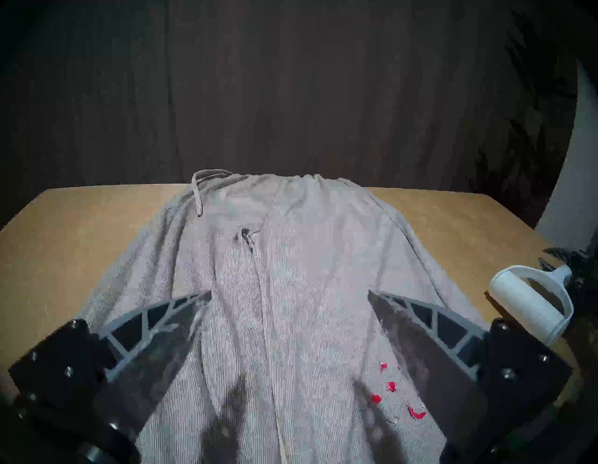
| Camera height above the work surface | 21.4 cm |
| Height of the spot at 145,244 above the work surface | 1.5 cm |
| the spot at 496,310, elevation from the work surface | 0.0 cm |
